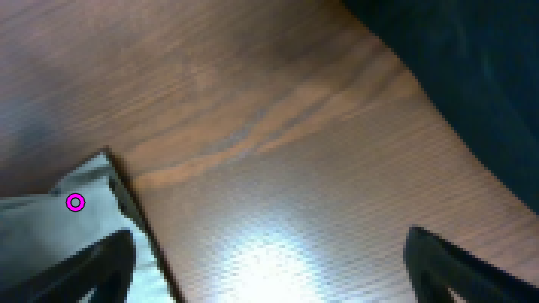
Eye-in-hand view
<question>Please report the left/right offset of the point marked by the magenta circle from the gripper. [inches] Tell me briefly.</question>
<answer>Should be 7.2 in left.</answer>
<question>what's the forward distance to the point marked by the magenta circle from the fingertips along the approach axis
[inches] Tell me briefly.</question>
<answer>Approx. 5.6 in.</answer>
